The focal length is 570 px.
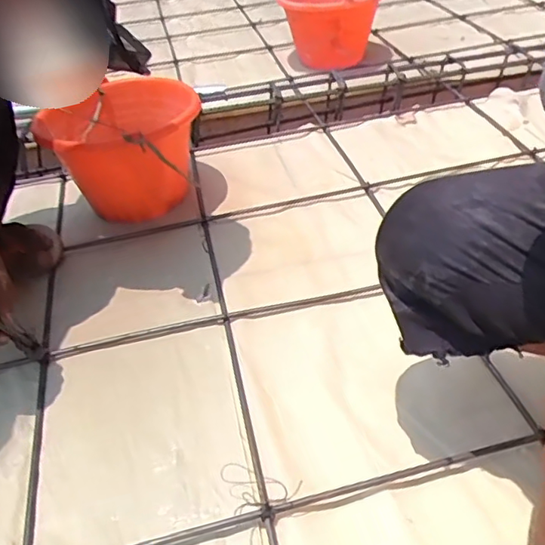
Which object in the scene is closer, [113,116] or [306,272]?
[306,272]

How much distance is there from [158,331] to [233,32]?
3.235 feet

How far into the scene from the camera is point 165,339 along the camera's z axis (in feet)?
2.225

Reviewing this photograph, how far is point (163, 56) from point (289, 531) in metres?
1.088

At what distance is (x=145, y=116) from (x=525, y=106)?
0.695 m

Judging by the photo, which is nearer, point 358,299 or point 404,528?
point 404,528

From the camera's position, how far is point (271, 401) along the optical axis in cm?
61.7

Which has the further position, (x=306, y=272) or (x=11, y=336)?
(x=306, y=272)

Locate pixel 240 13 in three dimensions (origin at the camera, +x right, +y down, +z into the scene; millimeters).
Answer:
(-87, -700, 1539)

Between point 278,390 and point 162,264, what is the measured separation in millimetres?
260

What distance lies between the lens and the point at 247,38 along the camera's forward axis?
1.385m

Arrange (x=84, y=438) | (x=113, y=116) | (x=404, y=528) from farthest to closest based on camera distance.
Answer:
1. (x=113, y=116)
2. (x=84, y=438)
3. (x=404, y=528)

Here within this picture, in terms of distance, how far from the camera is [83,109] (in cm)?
83.6

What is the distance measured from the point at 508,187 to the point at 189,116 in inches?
19.71

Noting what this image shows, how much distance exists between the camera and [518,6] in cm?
155.8

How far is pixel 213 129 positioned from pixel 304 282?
0.475 metres

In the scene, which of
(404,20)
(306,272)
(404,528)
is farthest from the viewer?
(404,20)

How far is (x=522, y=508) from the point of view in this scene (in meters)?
0.511

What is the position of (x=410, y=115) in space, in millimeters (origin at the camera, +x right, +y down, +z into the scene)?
(264, -301, 1088)

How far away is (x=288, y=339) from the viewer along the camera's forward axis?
0.688 metres

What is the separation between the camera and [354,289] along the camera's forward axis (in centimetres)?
71.8

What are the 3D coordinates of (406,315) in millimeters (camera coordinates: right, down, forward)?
(106, 34, 450)

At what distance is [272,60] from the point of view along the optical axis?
1.302m
